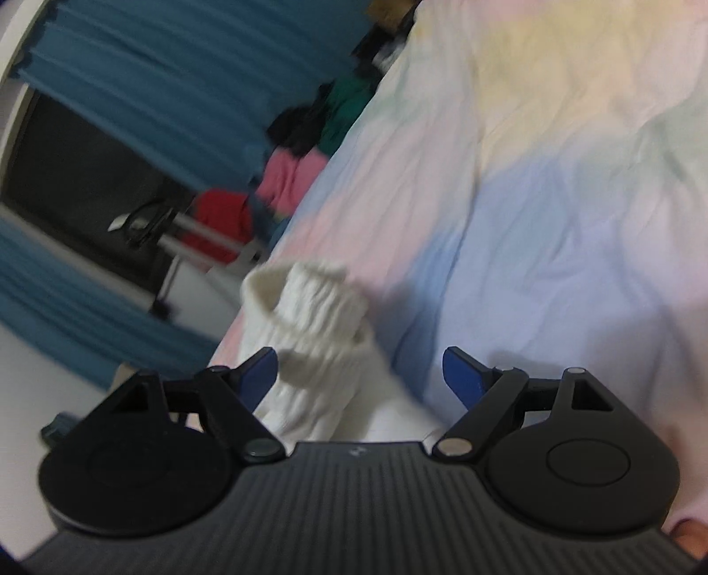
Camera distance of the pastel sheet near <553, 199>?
7.8 in.
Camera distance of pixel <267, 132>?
53.7 in.
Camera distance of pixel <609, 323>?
5.3 in.
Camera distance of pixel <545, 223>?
7.8 in.
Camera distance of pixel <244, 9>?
41.5 in.
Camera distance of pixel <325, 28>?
47.3 in.
